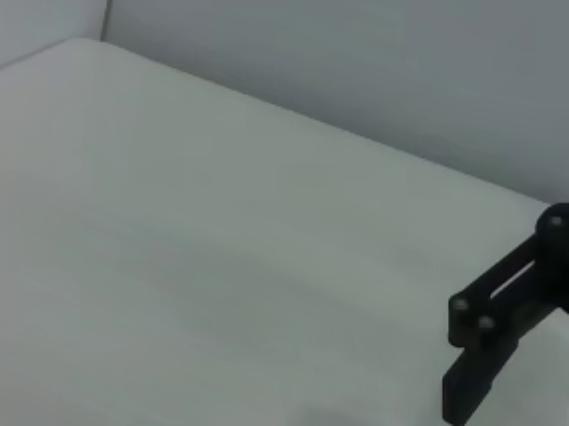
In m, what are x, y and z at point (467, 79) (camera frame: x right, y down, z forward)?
(0.131, -0.095, 0.889)

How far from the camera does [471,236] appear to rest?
2.609 feet

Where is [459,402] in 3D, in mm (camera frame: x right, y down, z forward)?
(58, 63, 404)

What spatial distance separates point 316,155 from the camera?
849 millimetres

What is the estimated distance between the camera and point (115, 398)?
520 mm

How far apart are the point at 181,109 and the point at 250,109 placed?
6.1 centimetres

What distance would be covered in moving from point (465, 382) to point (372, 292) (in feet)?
0.926

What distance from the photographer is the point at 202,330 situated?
1.948 feet

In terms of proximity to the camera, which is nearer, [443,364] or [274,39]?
[443,364]

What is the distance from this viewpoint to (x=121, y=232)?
663mm

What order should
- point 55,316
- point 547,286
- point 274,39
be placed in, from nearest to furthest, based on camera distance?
point 547,286 → point 55,316 → point 274,39

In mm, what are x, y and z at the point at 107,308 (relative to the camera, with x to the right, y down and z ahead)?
(-85, 46, 586)

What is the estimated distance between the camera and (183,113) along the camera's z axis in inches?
33.64

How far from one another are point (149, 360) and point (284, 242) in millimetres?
175

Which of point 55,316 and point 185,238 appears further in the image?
point 185,238

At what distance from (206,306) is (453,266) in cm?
19.3

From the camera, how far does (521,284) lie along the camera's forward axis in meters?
0.395

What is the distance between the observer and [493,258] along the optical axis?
2.540 feet

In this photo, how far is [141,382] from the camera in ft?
1.763

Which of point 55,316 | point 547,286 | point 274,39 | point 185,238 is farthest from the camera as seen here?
point 274,39

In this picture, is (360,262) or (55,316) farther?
(360,262)

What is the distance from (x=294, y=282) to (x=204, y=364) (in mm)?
114

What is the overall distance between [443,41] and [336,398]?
0.386 metres
